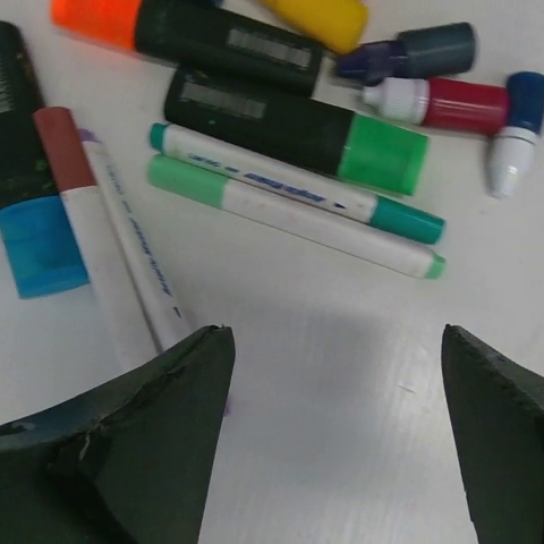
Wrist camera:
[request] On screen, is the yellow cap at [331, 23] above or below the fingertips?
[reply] above
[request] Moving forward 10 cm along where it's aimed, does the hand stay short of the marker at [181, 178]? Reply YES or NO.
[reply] NO
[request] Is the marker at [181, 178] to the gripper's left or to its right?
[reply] left
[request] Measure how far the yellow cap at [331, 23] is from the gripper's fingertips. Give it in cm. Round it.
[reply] 13 cm
